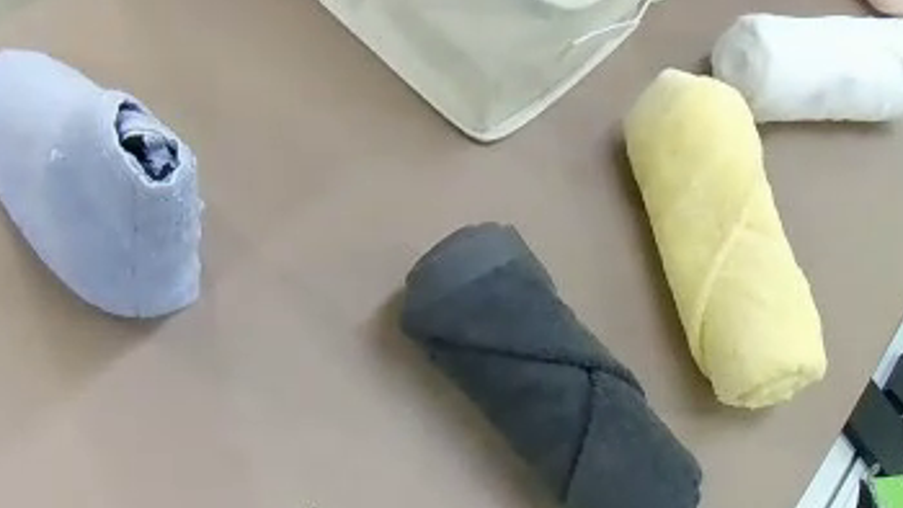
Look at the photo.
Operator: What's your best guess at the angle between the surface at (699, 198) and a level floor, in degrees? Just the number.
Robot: 48
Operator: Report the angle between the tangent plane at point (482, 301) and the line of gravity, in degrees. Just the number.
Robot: 68
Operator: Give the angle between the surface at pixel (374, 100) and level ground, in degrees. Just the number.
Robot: 0
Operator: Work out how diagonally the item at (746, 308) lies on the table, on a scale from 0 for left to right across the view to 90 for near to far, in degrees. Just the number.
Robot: 79
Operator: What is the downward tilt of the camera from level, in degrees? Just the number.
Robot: 59
